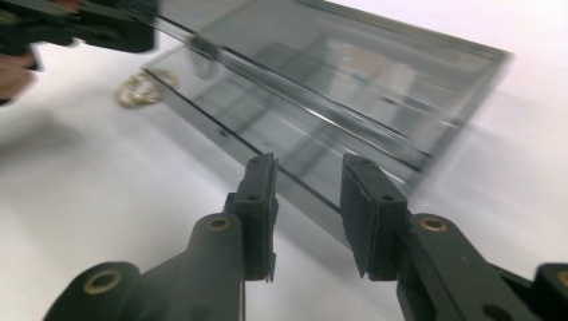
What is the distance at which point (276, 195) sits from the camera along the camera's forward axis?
0.174m

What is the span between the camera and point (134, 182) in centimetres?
19.5

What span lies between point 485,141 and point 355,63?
4.23 inches

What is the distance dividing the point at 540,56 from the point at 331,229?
8.19 inches

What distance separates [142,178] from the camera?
196mm

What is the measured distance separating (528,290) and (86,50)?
0.394 m

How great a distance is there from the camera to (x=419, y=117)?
0.191 metres

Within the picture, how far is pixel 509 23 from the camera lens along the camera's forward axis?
241mm

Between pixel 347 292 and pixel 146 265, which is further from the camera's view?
pixel 146 265

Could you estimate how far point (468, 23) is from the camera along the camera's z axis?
24.9 cm

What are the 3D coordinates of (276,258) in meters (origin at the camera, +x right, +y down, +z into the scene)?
(-0.003, 0.051, 0.152)

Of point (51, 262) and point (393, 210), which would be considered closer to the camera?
point (393, 210)

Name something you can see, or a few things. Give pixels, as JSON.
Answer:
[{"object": "gold ring", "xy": [139, 88]}]

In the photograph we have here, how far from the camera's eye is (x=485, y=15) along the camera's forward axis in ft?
0.827

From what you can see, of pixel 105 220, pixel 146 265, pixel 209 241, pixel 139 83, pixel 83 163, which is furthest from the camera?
pixel 139 83

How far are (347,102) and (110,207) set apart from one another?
175 millimetres

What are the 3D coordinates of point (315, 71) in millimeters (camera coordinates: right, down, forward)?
(26, -72, 233)

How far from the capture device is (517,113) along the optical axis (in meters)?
0.185
